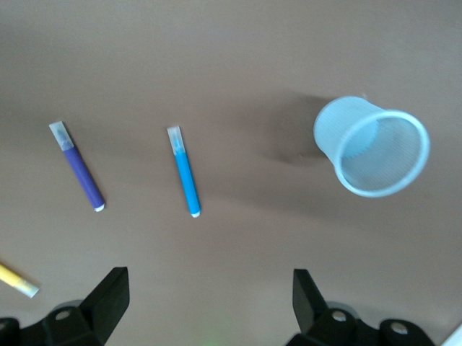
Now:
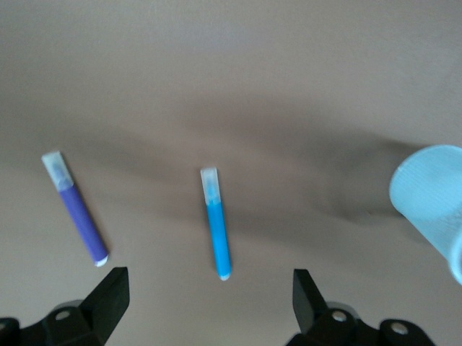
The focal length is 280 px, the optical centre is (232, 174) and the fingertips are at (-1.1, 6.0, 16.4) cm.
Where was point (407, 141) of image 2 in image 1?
[320, 95]
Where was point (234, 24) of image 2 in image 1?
[179, 16]
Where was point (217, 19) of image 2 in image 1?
[166, 13]
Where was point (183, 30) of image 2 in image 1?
[143, 23]
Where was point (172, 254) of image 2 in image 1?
[154, 199]
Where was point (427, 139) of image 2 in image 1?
[335, 93]
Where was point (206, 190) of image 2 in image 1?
[172, 143]
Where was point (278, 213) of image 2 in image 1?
[231, 159]
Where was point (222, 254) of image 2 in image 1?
[191, 195]
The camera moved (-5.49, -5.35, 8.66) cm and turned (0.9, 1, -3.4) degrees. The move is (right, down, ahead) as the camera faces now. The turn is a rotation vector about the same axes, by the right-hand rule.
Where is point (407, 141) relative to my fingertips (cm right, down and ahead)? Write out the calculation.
In image 1: (320, 95)
Lens distortion: small
With the camera's turn undone = (320, 95) rotated by (-0.9, -1, 3.4) degrees = (319, 105)
Shift in x = 319 - 407 = -88 px
Pixels from centre = 319 - 232 = 87 px
Depth = (focal length × move right - pixels from centre × move ahead) / shift = (280 × (-5.49) - 87 × 8.66) / (-88) = (-1537.2 - 753.42) / (-88) = -2290.62 / (-88) = 26.0 cm
Right of the camera ≈ 16.4 cm
Down from the camera ≈ -3.1 cm
Offset = (right, down, depth) - fingertips = (16.4, -3.1, 26.0) - (-1.1, 6.0, 16.4) = (17.5, -9.1, 9.6) cm
Is that point where the fingertips would close? no
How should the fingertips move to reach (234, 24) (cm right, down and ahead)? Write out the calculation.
In image 1: (179, 16)
Lens distortion: small
With the camera's turn undone = (179, 16) rotated by (-0.9, -1, 3.4) degrees = (184, 18)
Shift in x = 184 - 234 = -50 px
Pixels from centre = 184 - 232 = -48 px
Depth = (focal length × move right - pixels from centre × move ahead) / shift = (280 × (-5.49) - (-48) × 8.66) / (-50) = (-1537.2 - (-415.68)) / (-50) = -1121.52 / (-50) = 22.4 cm
Right of the camera = (x - centre x) × depth / focal length = (234 - 232) × 22.4 / 280 = 0.2 cm
Down from the camera = (y - centre y) × depth / focal length = (24 - 174) × 22.4 / 280 = -12.0 cm
Offset = (right, down, depth) - fingertips = (0.2, -12.0, 22.4) - (-1.1, 6.0, 16.4) = (1.3, -18.0, 6.0) cm
Is that point where the fingertips would close? no
